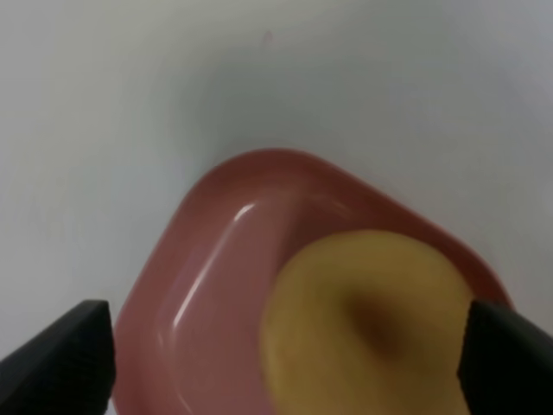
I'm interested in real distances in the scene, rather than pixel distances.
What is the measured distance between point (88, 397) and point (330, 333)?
100 mm

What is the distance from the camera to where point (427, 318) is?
0.589ft

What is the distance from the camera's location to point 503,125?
0.646ft

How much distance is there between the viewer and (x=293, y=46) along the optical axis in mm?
223

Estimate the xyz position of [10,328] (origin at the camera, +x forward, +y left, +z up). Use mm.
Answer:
(248, 125, -56)

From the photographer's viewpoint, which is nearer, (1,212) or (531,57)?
(531,57)

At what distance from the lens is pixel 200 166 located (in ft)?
0.750

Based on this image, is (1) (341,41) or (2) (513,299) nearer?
(2) (513,299)

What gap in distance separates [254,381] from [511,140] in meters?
0.136

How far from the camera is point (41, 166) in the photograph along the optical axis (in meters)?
0.253

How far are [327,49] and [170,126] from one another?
76 mm

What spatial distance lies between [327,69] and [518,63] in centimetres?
7.2

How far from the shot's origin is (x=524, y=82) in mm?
196

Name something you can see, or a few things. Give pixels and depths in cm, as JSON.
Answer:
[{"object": "plate", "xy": [217, 277], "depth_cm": 22.3}]

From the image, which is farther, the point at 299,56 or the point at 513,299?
the point at 299,56

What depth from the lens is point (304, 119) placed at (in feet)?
0.715

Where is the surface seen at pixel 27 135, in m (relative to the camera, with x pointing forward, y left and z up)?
(0.257, 0.121, 0.035)

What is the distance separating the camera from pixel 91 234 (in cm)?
24.1
